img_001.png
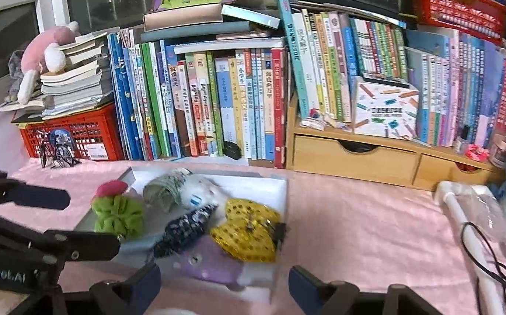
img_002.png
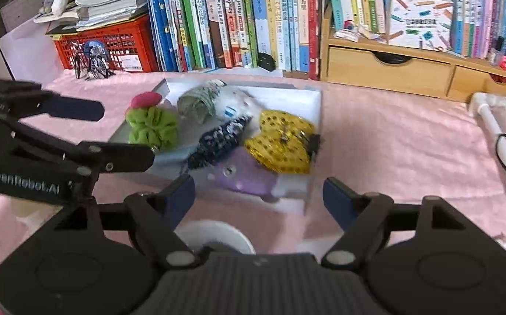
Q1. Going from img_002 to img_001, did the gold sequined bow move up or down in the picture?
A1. Down.

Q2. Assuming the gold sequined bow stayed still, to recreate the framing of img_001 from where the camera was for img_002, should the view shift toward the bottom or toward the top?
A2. Toward the top.

